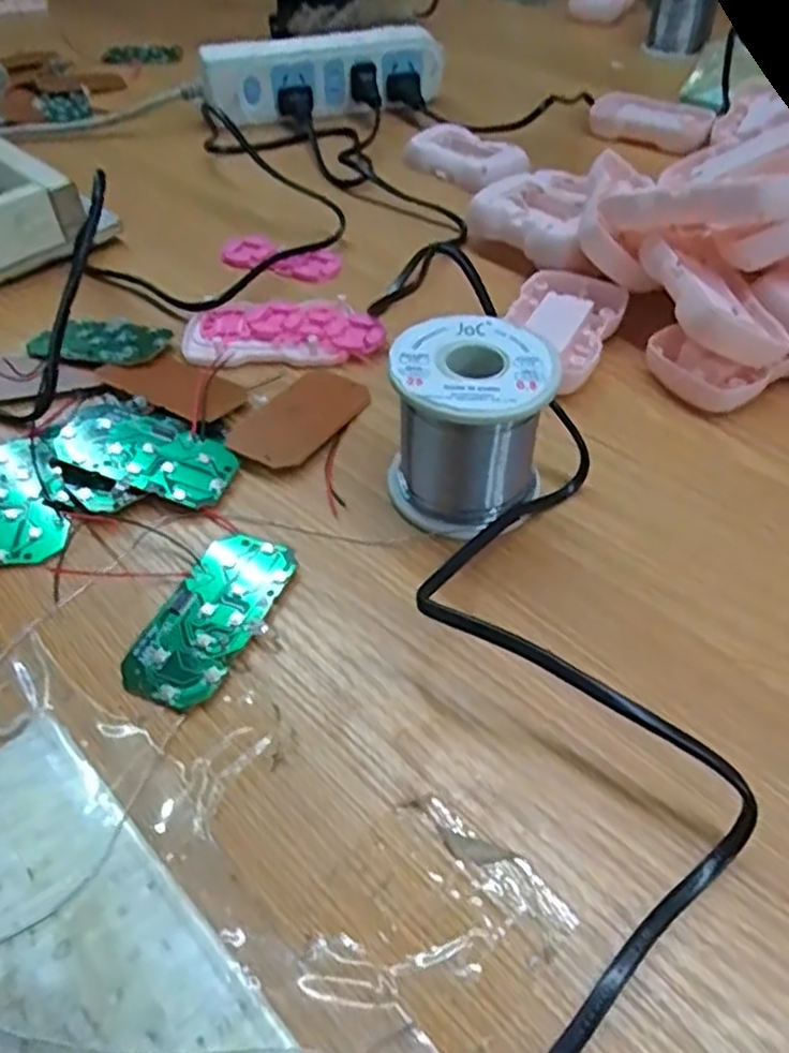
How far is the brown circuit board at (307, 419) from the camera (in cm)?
34.9
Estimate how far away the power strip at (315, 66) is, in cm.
60.0
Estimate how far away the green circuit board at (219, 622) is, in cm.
27.3
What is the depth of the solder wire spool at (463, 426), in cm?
29.7
